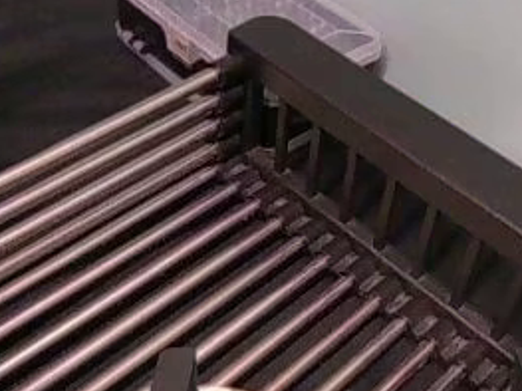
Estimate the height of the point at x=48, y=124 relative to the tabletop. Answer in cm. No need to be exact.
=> around 0 centimeters
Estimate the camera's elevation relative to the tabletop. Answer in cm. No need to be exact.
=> around 30 centimeters
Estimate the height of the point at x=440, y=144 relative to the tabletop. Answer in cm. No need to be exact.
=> around 9 centimeters
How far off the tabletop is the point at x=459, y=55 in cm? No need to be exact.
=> around 6 centimeters
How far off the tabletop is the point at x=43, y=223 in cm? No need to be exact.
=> around 4 centimeters
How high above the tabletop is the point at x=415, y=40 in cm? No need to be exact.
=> around 5 centimeters
